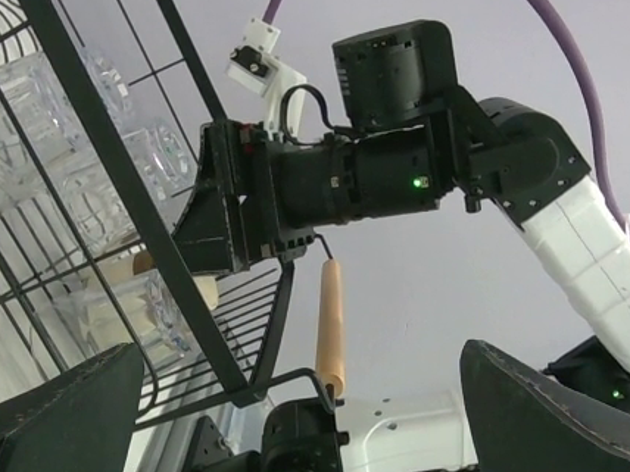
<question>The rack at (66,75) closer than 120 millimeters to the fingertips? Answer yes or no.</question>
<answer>No</answer>
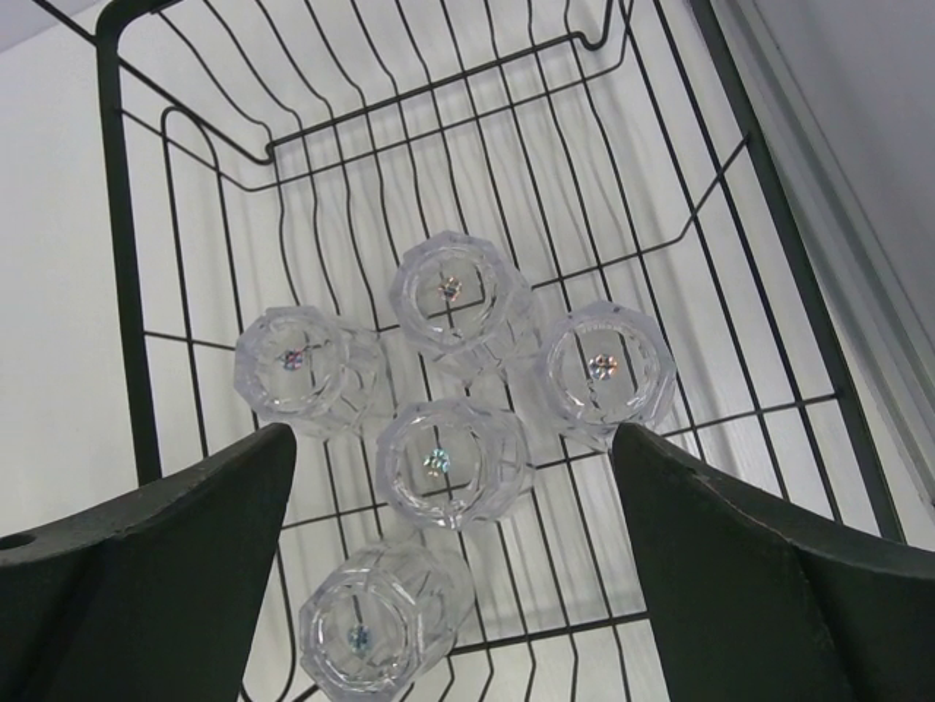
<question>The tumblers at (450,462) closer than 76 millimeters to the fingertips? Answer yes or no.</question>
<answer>No</answer>
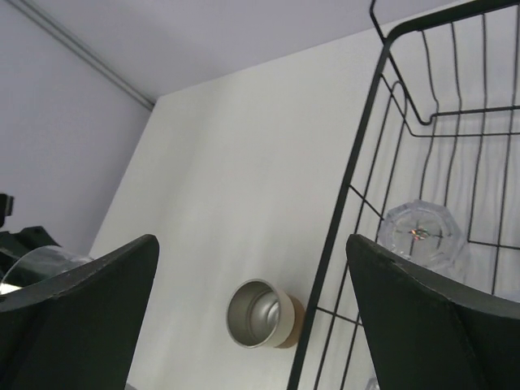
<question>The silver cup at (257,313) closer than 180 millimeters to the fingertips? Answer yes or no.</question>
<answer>No</answer>
